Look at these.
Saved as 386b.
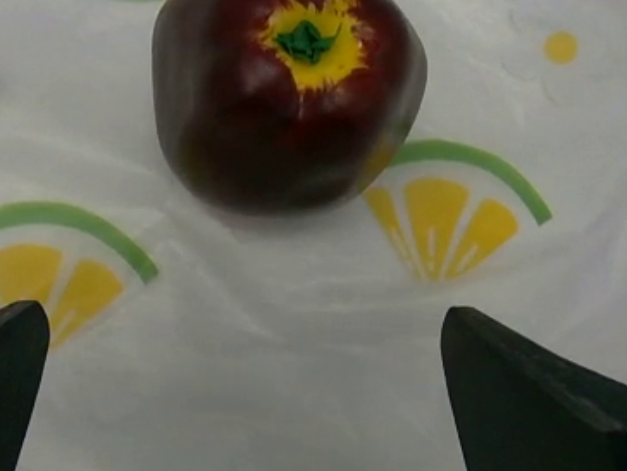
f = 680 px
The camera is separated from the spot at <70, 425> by 21 cm.
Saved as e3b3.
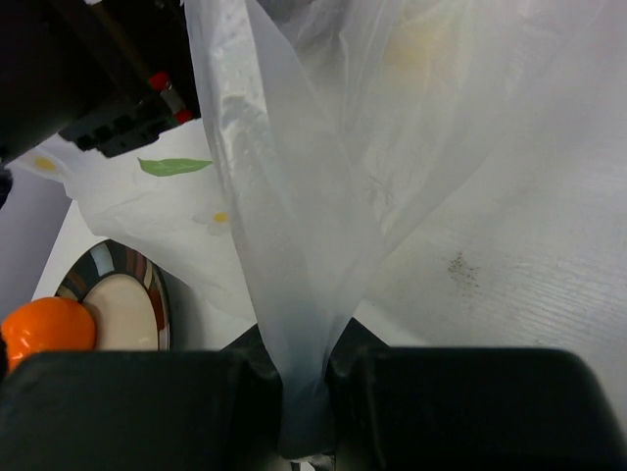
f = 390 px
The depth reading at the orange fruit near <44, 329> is 33 cm.
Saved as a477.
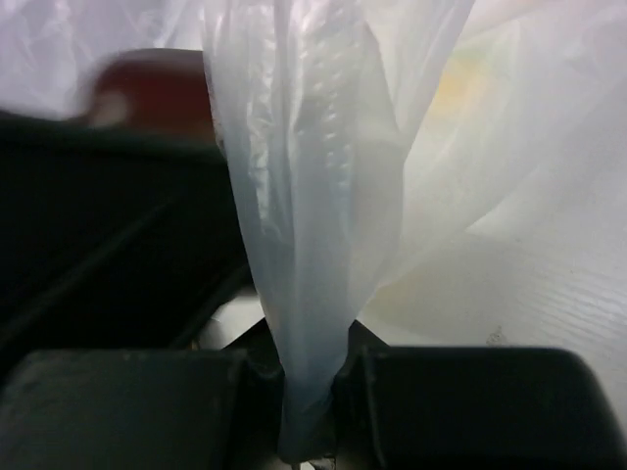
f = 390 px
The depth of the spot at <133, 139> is 6 cm.
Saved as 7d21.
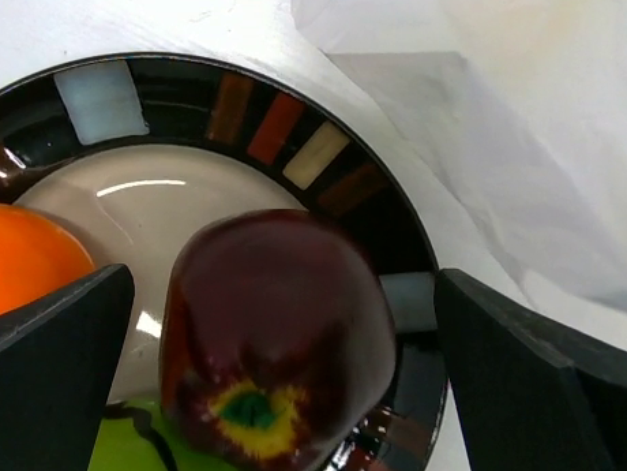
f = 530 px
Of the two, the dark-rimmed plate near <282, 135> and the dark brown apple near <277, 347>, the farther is the dark-rimmed plate.
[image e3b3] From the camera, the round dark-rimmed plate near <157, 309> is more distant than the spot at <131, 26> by 17 cm.
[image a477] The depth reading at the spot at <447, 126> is 22 cm.
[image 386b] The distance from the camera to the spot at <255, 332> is 23 cm.
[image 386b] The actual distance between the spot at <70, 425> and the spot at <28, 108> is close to 11 cm.
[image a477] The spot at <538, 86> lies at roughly 22 cm from the camera.
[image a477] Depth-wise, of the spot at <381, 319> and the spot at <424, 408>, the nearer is the spot at <424, 408>.
